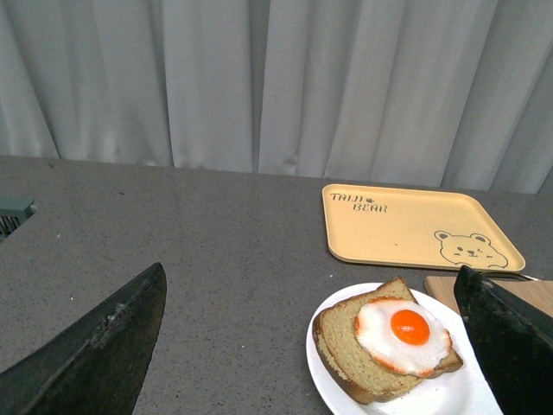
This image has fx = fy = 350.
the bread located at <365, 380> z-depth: 312mm
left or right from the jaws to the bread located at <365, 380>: Right
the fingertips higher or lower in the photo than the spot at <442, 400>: Higher
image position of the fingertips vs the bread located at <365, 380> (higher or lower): Higher
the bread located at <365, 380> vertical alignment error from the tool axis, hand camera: 221mm down
